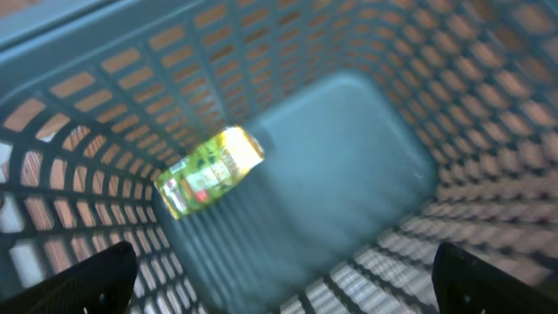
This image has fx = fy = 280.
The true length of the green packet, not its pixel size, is 13.3 centimeters.
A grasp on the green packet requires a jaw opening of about 6.7 centimeters.
